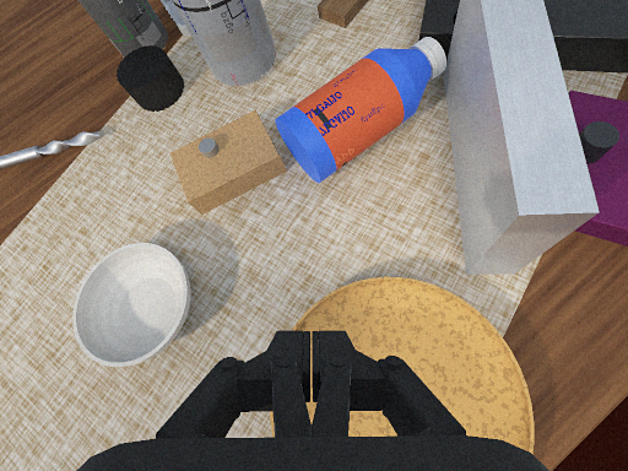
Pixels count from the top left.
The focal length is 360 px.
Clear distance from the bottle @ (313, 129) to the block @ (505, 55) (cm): 0.4 cm
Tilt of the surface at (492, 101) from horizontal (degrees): 89 deg
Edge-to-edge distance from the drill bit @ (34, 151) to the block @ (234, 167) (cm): 9.4 cm
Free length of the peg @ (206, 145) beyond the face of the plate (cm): 0.7 cm
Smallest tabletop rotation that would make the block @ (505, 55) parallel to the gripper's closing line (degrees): 88 deg
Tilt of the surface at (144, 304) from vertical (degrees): 90 deg
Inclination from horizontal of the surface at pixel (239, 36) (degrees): 90 deg
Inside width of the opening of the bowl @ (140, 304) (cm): 8.3 cm
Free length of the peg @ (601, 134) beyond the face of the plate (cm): 1.9 cm
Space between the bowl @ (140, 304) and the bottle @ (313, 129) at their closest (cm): 11.8 cm
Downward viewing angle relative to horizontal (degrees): 67 deg
